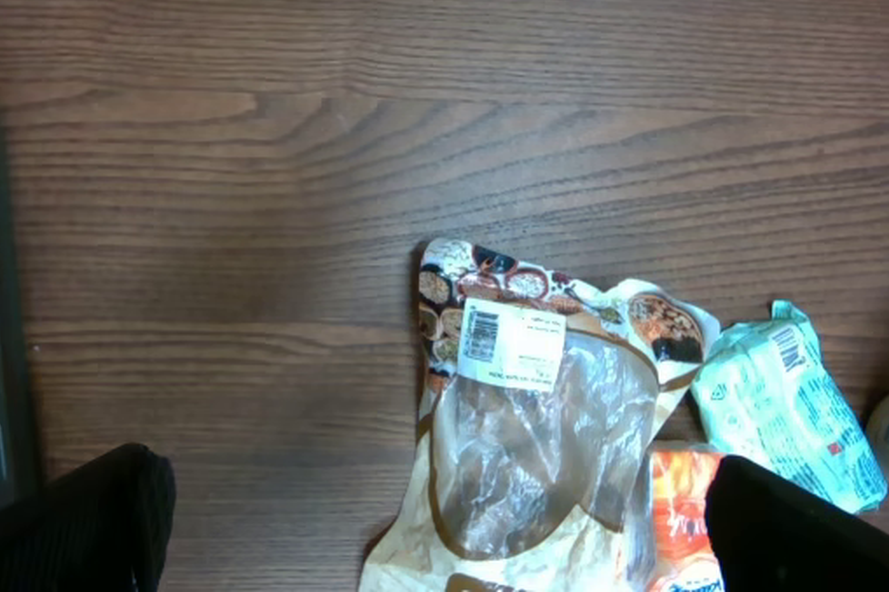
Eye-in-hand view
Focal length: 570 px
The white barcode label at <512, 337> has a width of 4.8 centimeters.
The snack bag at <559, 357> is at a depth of 27.0 centimeters.
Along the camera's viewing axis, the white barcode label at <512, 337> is 27.0 centimeters out.
